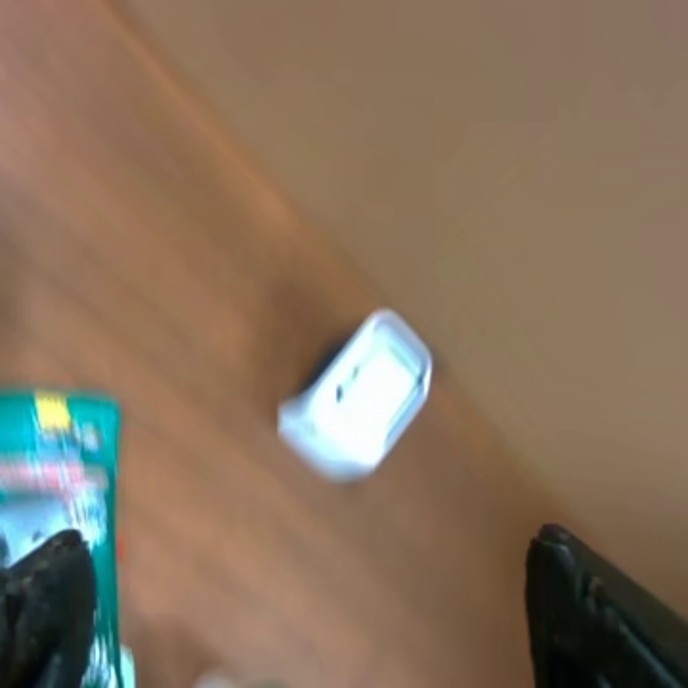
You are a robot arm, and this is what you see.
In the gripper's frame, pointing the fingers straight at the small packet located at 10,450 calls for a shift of 20 cm to the left and 17 cm down.
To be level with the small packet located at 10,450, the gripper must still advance 27 cm.
